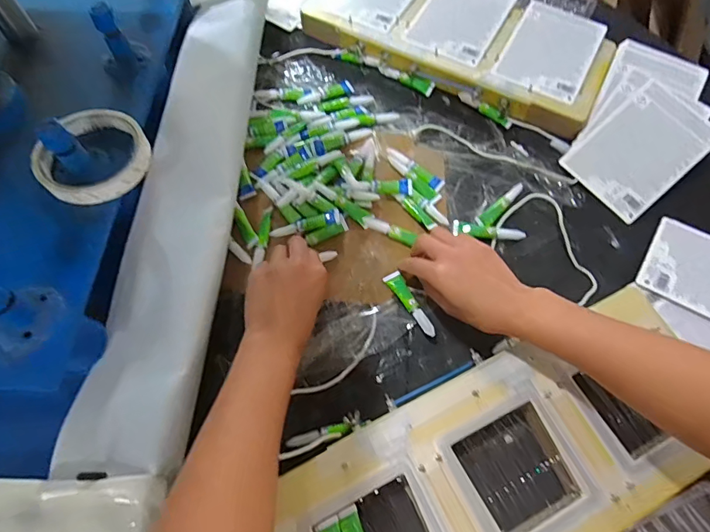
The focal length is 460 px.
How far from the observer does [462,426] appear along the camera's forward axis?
16.47 inches

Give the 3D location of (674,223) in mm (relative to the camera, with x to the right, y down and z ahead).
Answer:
(388, -52, 541)

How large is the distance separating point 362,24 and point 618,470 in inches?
24.27

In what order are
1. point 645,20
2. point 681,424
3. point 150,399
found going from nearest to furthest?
point 681,424 < point 150,399 < point 645,20

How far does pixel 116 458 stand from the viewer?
0.361 meters

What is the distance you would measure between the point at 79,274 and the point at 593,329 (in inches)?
16.17

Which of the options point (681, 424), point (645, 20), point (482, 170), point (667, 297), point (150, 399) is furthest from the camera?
point (645, 20)

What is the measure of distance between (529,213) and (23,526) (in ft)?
1.847

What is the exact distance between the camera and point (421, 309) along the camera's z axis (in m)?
0.488

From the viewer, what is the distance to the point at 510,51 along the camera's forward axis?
60.6 centimetres

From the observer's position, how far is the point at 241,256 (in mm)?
512

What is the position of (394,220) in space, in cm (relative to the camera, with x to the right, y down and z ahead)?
(4.8, -5.5, 53.7)

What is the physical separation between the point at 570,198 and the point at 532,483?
33.7 centimetres

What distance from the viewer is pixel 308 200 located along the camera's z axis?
1.716ft

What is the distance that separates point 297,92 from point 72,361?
43.0 cm

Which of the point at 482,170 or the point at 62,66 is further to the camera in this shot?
the point at 482,170

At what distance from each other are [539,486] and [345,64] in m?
0.570

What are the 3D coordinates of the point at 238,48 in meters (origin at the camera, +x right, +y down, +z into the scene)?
(-0.139, -0.262, 0.544)

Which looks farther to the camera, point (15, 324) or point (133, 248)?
point (133, 248)

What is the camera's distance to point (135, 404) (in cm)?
37.7

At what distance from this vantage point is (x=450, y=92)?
626mm

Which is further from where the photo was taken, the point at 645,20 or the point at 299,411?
the point at 645,20

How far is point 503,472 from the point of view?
0.409m
